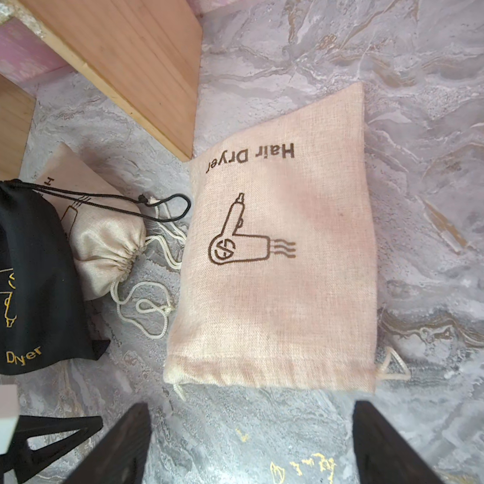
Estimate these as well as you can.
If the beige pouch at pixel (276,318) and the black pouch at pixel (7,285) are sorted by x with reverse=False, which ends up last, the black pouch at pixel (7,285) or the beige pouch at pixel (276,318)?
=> the beige pouch
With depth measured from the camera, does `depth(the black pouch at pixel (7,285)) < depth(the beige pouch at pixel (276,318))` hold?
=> no
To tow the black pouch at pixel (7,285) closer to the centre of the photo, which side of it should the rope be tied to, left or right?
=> right
